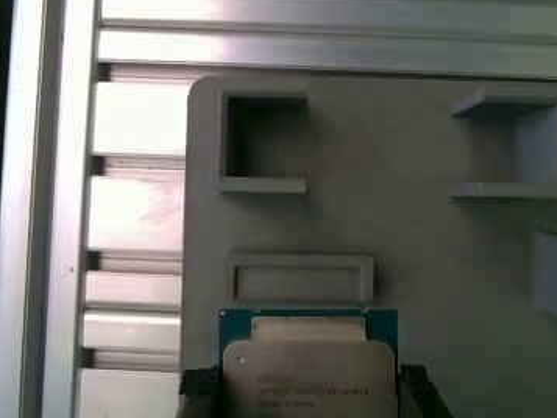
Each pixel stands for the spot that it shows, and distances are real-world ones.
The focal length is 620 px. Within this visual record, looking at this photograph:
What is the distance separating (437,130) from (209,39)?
4.02 inches

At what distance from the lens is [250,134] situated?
0.251 meters

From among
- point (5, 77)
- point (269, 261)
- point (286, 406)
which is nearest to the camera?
point (286, 406)

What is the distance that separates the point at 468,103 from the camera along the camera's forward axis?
0.229 metres

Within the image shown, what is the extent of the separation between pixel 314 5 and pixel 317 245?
0.332 ft

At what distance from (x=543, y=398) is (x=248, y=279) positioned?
5.03 inches

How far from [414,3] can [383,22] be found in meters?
0.016

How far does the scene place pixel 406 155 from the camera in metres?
0.252

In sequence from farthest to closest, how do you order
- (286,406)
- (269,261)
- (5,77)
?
(5,77), (269,261), (286,406)

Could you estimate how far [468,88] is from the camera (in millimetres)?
253

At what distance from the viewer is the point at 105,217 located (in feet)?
0.851

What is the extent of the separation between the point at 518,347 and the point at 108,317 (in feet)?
0.549

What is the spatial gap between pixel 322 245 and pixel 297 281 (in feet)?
0.062

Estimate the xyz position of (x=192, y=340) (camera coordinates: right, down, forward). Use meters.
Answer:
(-0.034, 0.052, 0.253)

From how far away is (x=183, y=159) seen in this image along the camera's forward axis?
26.0cm

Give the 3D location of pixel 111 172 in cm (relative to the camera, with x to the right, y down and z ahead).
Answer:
(-7.1, -1.6, 26.1)

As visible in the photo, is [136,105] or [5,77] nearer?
[136,105]

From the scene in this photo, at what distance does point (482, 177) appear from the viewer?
0.252 meters

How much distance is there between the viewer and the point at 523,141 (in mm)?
244

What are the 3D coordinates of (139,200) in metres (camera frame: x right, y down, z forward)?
(-0.058, -0.004, 0.259)

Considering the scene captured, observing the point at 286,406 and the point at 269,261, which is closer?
the point at 286,406

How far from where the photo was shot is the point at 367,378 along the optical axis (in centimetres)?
15.4
